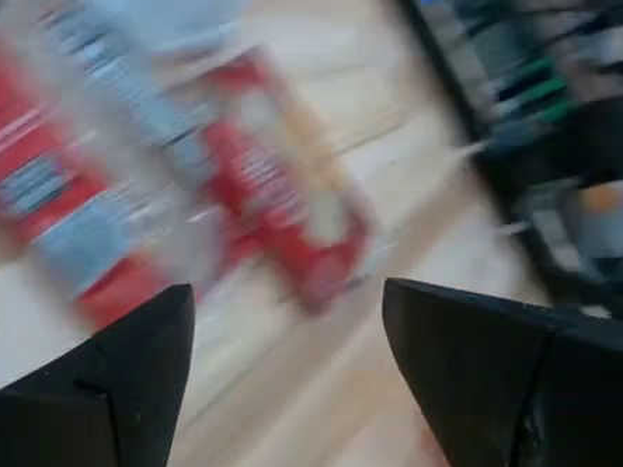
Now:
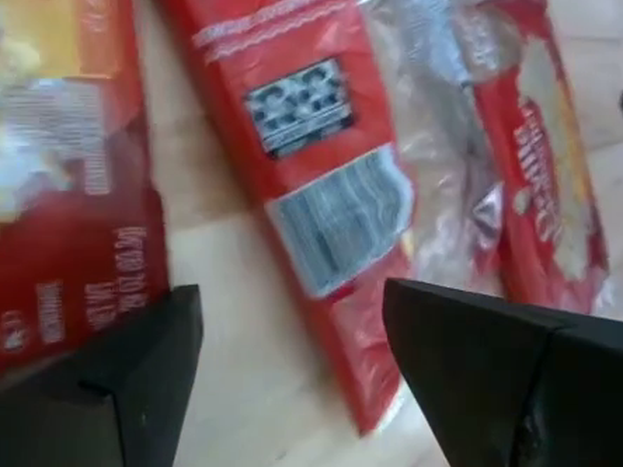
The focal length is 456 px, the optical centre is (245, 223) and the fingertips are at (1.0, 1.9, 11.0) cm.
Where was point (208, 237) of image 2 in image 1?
out of view
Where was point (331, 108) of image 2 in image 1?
[58, 177]
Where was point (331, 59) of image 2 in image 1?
[48, 150]
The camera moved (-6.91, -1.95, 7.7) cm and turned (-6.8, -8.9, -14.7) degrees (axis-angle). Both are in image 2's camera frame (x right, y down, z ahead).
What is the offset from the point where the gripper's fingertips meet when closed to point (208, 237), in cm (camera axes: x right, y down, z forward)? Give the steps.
In image 1: out of view, so can't triangulate
Estimated depth ~ 12.6 cm
Right of the camera = (x - centre x) * depth / focal length = (208 - 245) * 12.6 / 456 = -1.0 cm
Down from the camera = (y - centre y) * depth / focal length = (237 - 223) * 12.6 / 456 = 0.4 cm
From the fingertips = (right, down, depth) - fingertips = (-1.0, 0.4, 12.6) - (1.0, 1.9, 11.0) = (-2.0, -1.5, 1.6) cm
Between the fingers? no
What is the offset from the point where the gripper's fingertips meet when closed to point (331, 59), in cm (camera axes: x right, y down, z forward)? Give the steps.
In image 1: (48, 150)
Lens distortion: small
Without the rotation = (48, 150) rotated by (6.8, 8.9, 14.7) degrees = (153, 60)
Parallax in x = 153 - 331 = -178 px
Pixels from centre = 153 - 245 = -92 px
Depth = (focal length * move right - pixels from centre * move ahead) / parallax = (456 * (-6.91) - (-92) * 7.7) / (-178) = (-3150.96 - (-708.4)) / (-178) = -2442.56 / (-178) = 13.7 cm
Right of the camera = (x - centre x) * depth / focal length = (331 - 245) * 13.7 / 456 = 2.6 cm
Down from the camera = (y - centre y) * depth / focal length = (59 - 223) * 13.7 / 456 = -4.9 cm
From the fingertips = (right, down, depth) - fingertips = (2.6, -4.9, 13.7) - (1.0, 1.9, 11.0) = (1.6, -6.8, 2.7) cm
Between the fingers? no
